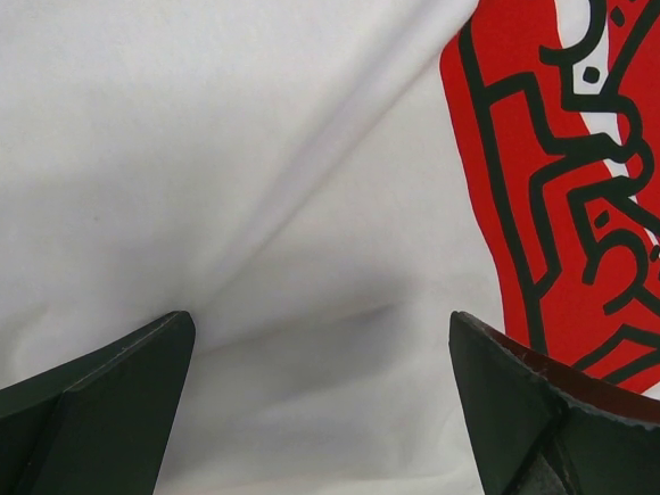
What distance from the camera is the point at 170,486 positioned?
0.524ft

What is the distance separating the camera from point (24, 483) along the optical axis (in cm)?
7.0

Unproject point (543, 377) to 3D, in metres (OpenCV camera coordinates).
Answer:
(0.043, 0.026, 0.087)

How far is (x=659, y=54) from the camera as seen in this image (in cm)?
19.0

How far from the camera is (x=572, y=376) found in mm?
88

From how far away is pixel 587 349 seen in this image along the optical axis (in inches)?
8.09

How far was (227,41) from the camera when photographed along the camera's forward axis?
0.142 meters

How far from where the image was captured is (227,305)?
0.155 meters

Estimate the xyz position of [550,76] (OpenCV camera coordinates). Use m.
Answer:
(0.089, -0.069, 0.176)

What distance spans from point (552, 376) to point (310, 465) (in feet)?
0.386

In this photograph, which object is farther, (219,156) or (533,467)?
(219,156)

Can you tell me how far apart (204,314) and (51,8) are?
0.333 ft

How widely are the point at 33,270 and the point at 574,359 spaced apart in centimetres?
22.1

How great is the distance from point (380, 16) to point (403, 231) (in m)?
0.077

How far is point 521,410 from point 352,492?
0.390 ft

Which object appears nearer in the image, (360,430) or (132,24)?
(132,24)

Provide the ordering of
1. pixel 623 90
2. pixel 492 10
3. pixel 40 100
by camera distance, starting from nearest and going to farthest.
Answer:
pixel 40 100, pixel 492 10, pixel 623 90

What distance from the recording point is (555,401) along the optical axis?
0.076 meters

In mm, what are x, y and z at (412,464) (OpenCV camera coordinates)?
(35, 93, 188)

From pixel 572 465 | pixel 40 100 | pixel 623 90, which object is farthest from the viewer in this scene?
pixel 623 90

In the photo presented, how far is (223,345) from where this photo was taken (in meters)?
0.157

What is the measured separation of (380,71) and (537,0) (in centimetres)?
7.2

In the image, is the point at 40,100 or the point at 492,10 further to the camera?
the point at 492,10
